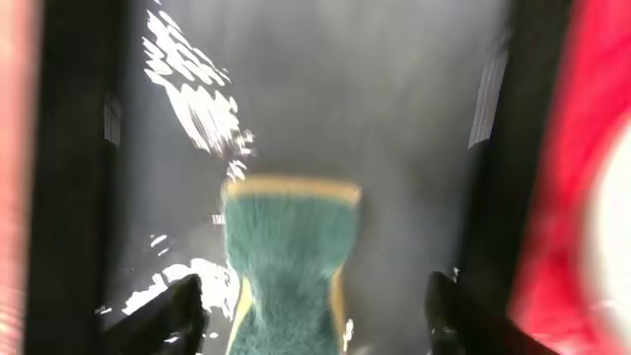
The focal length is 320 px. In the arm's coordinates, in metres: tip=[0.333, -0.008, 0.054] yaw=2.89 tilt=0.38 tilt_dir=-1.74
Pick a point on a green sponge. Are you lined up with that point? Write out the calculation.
Green sponge: at (287, 261)
Going straight down, the gripper lands at: (317, 253)
Error right in the picture ~ -0.013 m
Error up in the picture ~ -0.003 m
Picture right, in the arm's axes = (cos(yaw), sin(yaw)) = (cos(2.89), sin(2.89)) = (-0.969, 0.249)
Picture up, in the arm's axes = (-sin(yaw), cos(yaw)) = (-0.249, -0.969)
Move = error right * picture right + error up * picture up = -0.013 * (-0.969, 0.249) + (-0.003) * (-0.249, -0.969) = (0.013, 0.000) m
Target = tip + move = (0.333, -0.008) + (0.013, 0.000) = (0.346, -0.008) m
Length of the move = sqrt(0.013**2 + 0.000**2) = 0.013 m
Lined up (within 0.02 m)? 0.013 < 0.02, so yes
